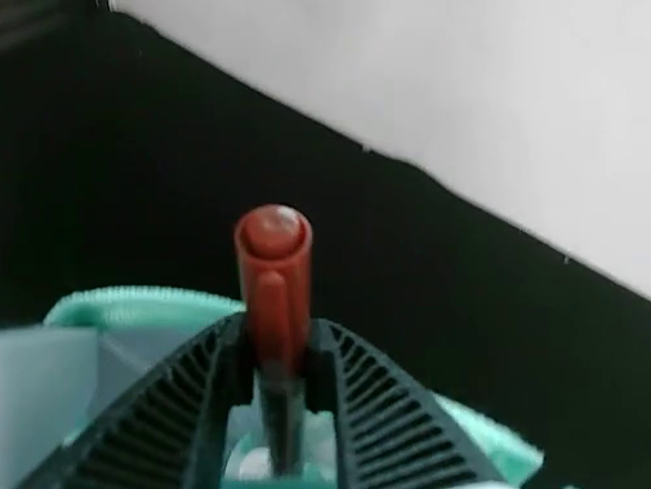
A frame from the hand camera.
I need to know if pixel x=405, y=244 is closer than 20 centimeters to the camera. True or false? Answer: False
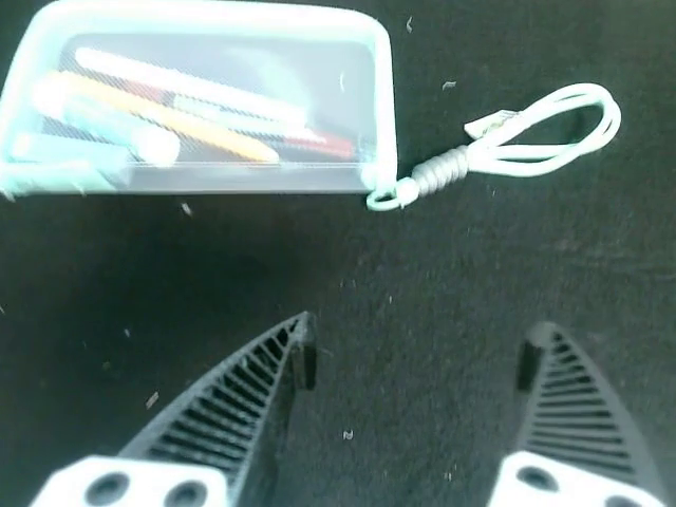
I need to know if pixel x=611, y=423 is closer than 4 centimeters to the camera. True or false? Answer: False
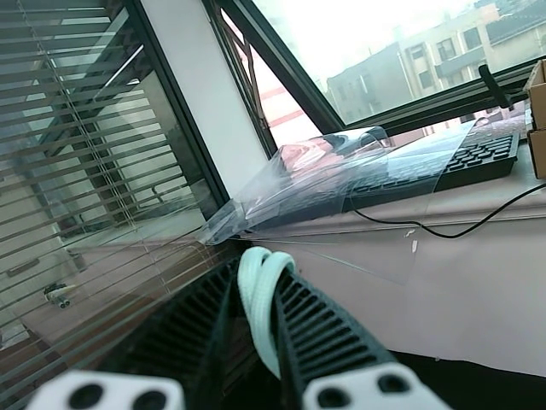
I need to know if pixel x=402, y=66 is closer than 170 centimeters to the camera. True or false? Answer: True
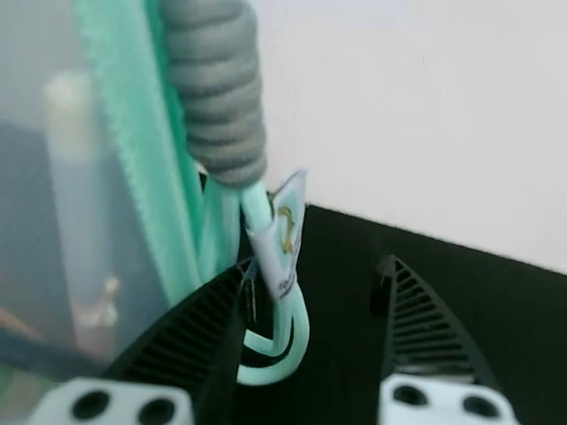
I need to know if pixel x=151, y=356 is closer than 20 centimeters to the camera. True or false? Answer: True
